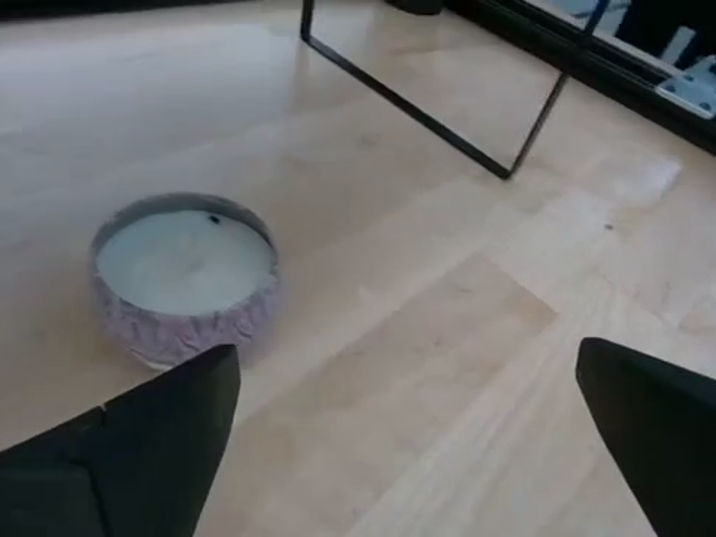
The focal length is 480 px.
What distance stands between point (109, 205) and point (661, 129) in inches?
16.31

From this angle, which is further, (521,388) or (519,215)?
(519,215)

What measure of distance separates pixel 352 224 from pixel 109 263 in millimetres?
116

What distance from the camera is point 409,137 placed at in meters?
0.302

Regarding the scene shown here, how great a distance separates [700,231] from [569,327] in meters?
0.153

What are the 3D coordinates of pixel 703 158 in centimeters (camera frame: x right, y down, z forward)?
(27.2, -8.6, 37.6)

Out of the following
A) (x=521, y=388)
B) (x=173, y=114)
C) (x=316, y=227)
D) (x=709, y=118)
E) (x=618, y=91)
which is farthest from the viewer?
(x=618, y=91)

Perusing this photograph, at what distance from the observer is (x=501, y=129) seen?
334 mm

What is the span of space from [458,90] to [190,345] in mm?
298

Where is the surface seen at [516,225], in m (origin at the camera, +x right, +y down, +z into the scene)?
(0.086, -0.023, 0.262)

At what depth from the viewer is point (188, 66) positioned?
30.7 cm

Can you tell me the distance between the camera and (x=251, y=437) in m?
0.154

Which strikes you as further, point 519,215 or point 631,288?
point 519,215

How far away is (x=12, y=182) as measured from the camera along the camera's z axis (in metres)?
0.208

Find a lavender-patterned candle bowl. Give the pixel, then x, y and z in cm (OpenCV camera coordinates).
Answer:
[185,279], at (-5.4, 0.4, 15.2)

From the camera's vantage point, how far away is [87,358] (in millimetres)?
161

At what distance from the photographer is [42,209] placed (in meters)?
0.201

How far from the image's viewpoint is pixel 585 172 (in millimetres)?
319
